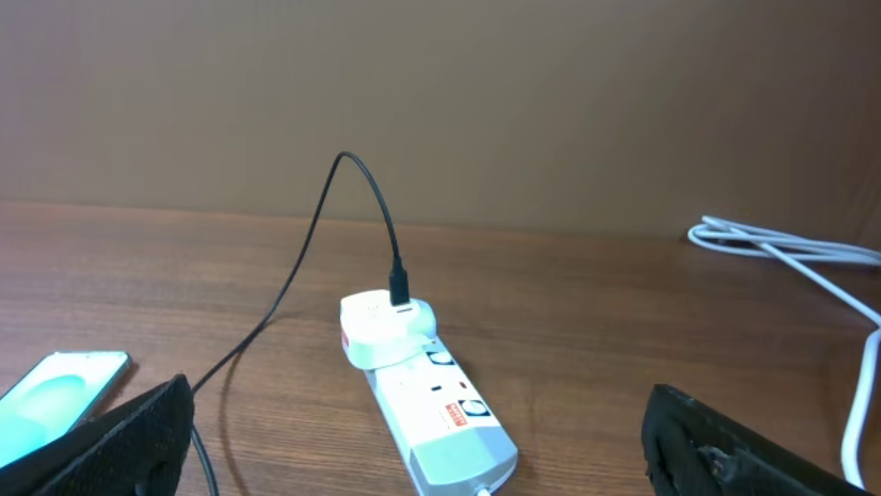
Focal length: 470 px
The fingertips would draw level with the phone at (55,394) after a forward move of 18.1 cm.
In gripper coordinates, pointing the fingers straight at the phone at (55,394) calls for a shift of 26.0 cm left and 17.2 cm down.
